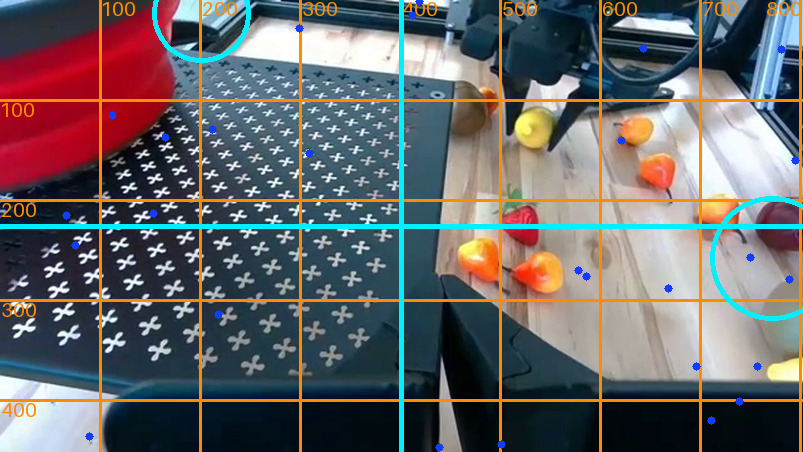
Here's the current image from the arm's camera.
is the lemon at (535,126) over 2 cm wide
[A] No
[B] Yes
[B]

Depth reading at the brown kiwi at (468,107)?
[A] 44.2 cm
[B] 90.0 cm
[A]

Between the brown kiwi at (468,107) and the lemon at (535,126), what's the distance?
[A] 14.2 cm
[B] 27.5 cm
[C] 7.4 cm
[C]

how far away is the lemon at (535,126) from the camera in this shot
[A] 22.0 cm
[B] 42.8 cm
[B]

